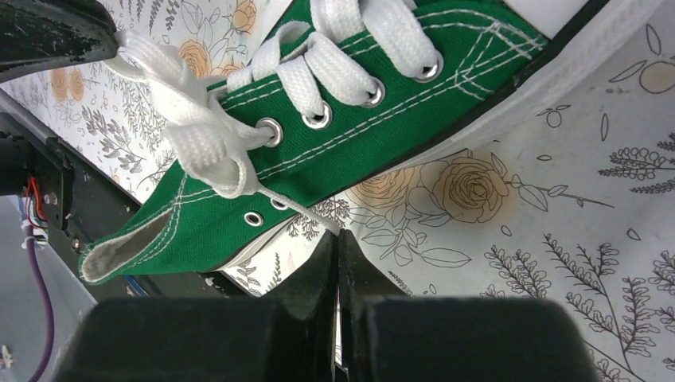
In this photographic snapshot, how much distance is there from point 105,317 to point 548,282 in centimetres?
13.7

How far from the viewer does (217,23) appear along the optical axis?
8.01 inches

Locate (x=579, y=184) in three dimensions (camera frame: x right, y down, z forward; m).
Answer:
(0.082, -0.004, 0.117)

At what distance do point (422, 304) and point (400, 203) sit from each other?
0.122 metres

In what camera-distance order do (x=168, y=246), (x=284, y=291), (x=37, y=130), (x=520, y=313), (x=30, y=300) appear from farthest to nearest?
(x=30, y=300)
(x=37, y=130)
(x=168, y=246)
(x=284, y=291)
(x=520, y=313)

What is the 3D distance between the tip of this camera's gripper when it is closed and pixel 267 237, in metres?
0.059

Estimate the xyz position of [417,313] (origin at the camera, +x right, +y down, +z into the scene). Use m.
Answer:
(0.007, 0.011, 0.033)

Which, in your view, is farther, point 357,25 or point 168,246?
point 168,246

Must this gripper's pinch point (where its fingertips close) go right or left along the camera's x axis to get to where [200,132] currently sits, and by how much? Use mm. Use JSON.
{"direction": "left", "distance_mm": 41}

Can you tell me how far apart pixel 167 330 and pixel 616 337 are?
14.3cm

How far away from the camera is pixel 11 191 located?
0.373m

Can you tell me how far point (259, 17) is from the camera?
0.185m

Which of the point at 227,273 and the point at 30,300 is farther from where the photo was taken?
the point at 30,300

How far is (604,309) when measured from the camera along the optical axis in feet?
0.384

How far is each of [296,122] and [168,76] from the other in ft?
0.140

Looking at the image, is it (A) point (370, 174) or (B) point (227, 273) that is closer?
(A) point (370, 174)

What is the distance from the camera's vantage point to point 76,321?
0.383 meters

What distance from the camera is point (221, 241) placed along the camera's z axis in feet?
0.523

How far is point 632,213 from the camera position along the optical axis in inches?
4.33

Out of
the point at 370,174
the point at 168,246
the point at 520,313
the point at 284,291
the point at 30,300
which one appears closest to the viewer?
the point at 520,313

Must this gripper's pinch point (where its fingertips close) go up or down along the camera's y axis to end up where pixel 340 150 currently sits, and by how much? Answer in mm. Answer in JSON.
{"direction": "up", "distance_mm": 33}

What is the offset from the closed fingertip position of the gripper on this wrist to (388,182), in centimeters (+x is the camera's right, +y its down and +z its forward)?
(2.2, -2.4, 0.6)

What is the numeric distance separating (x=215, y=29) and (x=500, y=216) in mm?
189

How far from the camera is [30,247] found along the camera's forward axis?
42.4cm

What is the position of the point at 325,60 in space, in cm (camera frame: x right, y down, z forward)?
(-0.4, -3.8, 9.7)

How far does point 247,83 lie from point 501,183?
0.098m

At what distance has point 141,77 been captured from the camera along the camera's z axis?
132 millimetres
